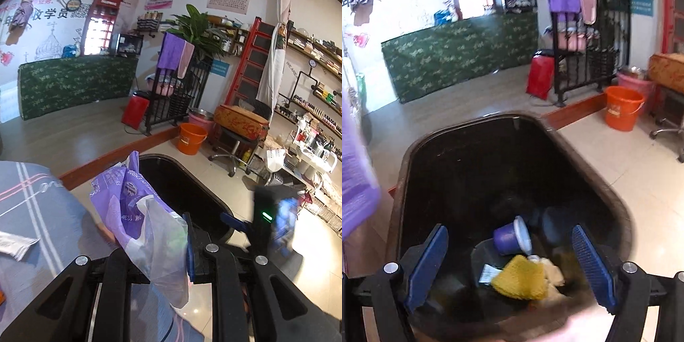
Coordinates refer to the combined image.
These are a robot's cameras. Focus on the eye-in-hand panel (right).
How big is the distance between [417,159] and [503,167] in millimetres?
149

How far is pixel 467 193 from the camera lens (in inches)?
14.70

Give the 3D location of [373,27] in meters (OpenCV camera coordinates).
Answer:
(-1.526, -1.588, 1.453)

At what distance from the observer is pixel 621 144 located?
115.5cm

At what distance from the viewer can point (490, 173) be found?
14.38 inches

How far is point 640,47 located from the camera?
1331 mm

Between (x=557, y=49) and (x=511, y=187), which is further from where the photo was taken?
(x=557, y=49)

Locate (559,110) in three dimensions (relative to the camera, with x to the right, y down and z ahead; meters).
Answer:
(0.300, -0.391, 1.277)

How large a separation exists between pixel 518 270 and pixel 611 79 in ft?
5.721

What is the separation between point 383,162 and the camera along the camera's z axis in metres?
1.080

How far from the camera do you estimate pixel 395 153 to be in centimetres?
113.9

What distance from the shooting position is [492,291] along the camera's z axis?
35.8 centimetres

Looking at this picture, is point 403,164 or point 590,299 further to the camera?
point 403,164

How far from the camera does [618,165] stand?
1020 millimetres

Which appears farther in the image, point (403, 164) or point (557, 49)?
point (557, 49)

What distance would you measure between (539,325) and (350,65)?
183.1 centimetres

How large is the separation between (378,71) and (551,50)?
1887mm

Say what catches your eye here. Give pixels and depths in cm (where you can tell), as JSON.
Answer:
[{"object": "yellow foam net", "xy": [519, 278]}, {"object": "purple cup", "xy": [509, 235], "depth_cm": 40.4}, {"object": "black bin", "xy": [618, 206], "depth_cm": 15.3}]
